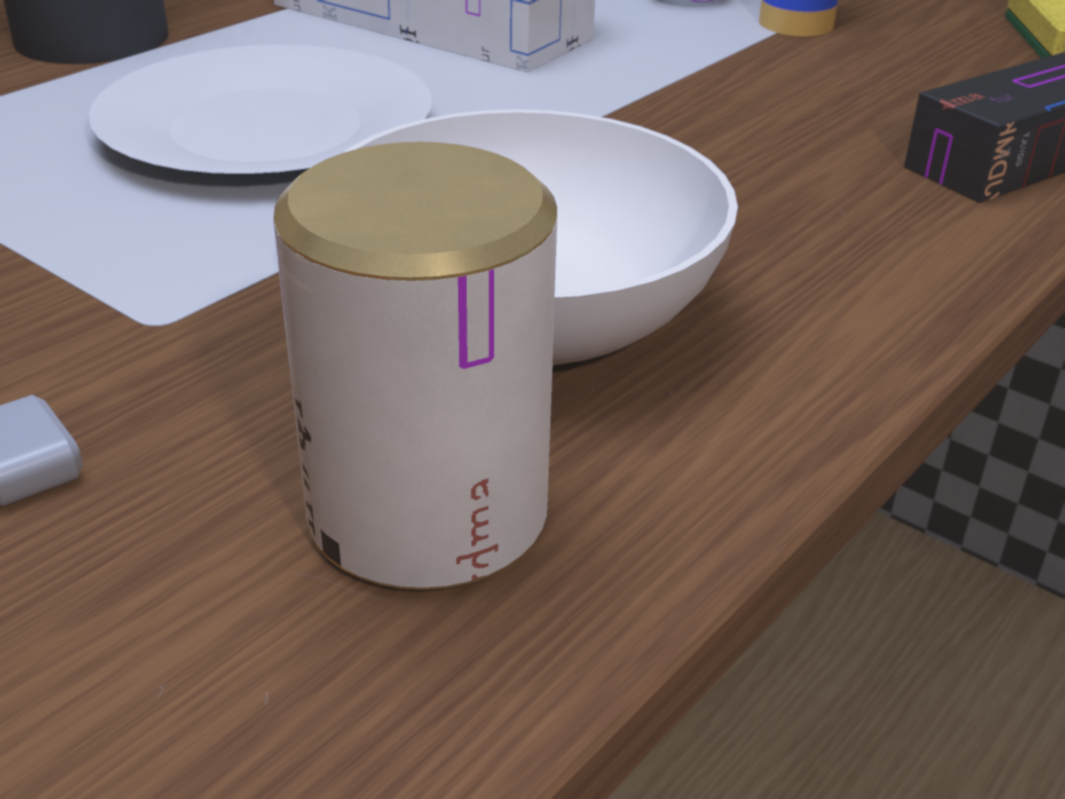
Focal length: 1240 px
The range from the camera to the can at pixel [420, 358] is 307 mm.
Of the pair the surface at [278, 347] and the surface at [118, 92], the one farther out is the surface at [118, 92].
Looking through the camera, the plate at pixel [256, 107] is about 637 mm away.
